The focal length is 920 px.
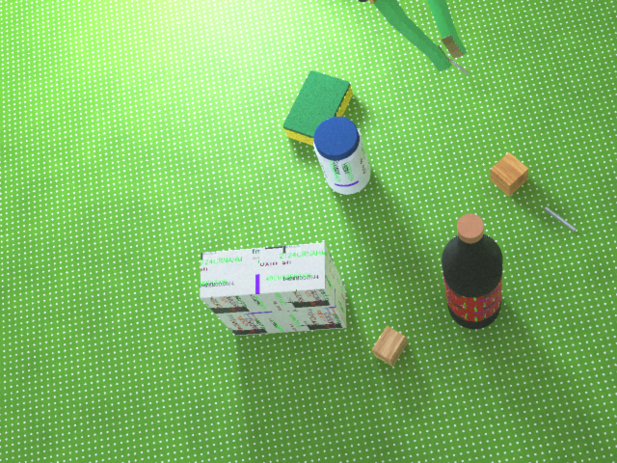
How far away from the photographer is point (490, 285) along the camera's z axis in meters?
1.133

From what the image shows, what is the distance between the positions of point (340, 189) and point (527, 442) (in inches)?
17.97

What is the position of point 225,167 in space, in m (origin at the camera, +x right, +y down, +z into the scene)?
(-0.133, -0.102, 1.465)

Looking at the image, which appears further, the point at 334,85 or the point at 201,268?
the point at 334,85

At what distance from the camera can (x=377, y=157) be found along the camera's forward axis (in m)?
1.423

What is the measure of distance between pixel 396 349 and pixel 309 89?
0.445m

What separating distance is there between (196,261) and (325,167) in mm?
255

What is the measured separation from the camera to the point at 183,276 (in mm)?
1408

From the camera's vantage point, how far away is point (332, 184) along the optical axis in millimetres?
1388

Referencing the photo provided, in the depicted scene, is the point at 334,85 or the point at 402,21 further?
the point at 334,85

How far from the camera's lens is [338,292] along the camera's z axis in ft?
4.200

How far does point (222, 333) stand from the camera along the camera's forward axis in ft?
4.472

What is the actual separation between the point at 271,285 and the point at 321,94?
1.298 feet

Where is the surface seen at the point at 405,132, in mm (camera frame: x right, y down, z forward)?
(152, -155, 1430)

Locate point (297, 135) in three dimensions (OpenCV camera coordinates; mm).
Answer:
(-17, -150, 1439)

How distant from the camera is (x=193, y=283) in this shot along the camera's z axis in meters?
1.401

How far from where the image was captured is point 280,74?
4.957 feet

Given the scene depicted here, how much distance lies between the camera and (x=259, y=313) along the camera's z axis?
125.3cm

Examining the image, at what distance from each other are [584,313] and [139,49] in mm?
857

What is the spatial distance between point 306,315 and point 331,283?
0.267 feet
